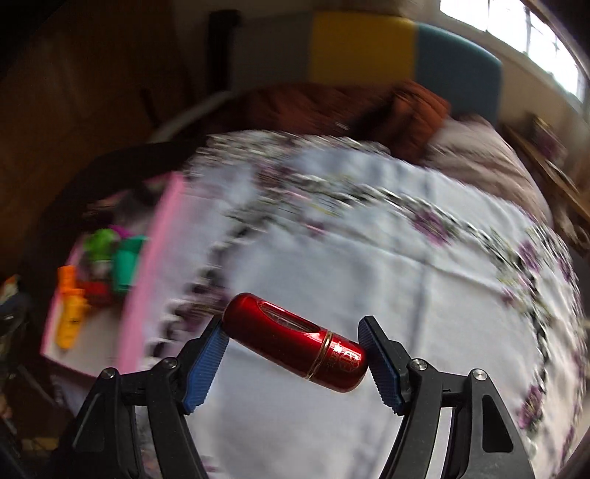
[request] Under 50 centimeters from the camera, the point at (238, 177)? Yes or no?
[reply] yes
[request] which of the point at (224, 119) and the point at (478, 300) does the camera see from farther away
[reply] the point at (224, 119)
[request] Depth of the point at (220, 381) from the viewer, in cm?
[reply] 16.1 centimeters
[request] distance from camera to the point at (247, 363), in cm?
[reply] 17.1 centimeters
